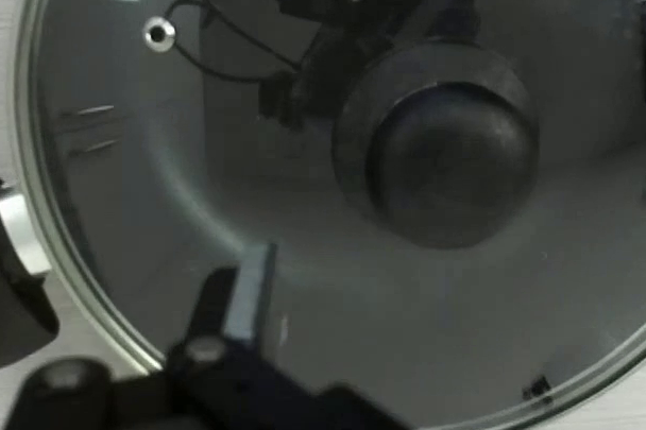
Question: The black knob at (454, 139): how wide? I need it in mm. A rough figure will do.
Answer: 42

